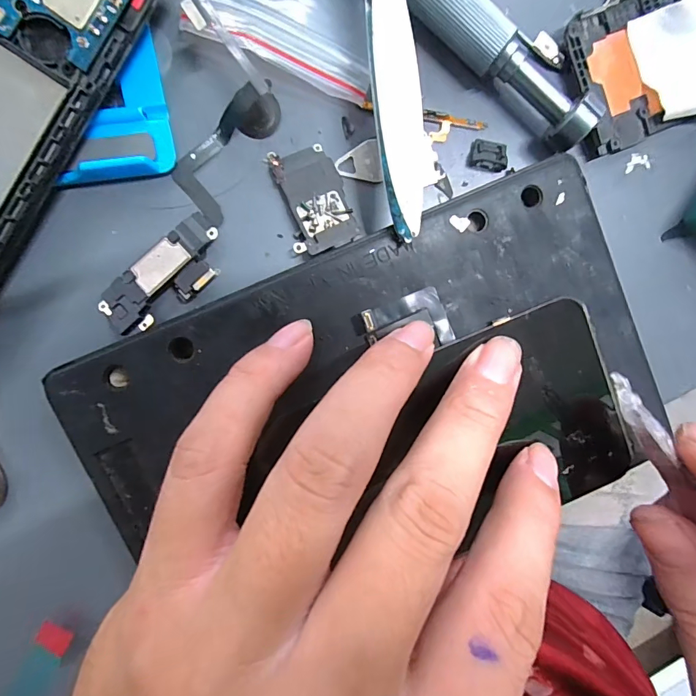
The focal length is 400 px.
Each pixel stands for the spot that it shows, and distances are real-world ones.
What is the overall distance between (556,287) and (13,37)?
0.559 feet

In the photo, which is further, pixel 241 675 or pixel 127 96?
pixel 127 96

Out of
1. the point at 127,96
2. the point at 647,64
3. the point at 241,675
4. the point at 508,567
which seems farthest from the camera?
the point at 647,64

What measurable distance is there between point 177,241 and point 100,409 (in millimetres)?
56

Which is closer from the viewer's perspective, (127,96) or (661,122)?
(127,96)

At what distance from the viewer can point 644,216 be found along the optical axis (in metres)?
0.15

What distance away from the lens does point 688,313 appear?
0.16 meters

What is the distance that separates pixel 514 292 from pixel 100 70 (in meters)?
0.14

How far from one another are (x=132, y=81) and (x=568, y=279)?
15.2 centimetres

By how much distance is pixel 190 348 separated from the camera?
120 millimetres

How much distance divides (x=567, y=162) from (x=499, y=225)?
0.101ft

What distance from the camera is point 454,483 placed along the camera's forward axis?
96mm

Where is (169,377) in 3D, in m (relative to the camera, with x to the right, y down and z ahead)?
(-0.053, 0.009, 0.119)

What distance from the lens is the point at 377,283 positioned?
125mm

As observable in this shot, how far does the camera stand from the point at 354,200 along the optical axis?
134 millimetres

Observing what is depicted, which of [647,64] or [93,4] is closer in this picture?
[93,4]

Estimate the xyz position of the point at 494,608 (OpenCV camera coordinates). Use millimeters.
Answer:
(34, 60, 92)

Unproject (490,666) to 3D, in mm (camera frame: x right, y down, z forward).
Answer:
(30, 68, 85)

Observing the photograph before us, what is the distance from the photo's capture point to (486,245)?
12.9 cm

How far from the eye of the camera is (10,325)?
0.13m

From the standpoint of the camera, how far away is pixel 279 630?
0.08 m

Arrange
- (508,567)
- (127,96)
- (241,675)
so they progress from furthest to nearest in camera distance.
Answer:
(127,96) > (508,567) > (241,675)

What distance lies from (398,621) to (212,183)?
0.13 meters
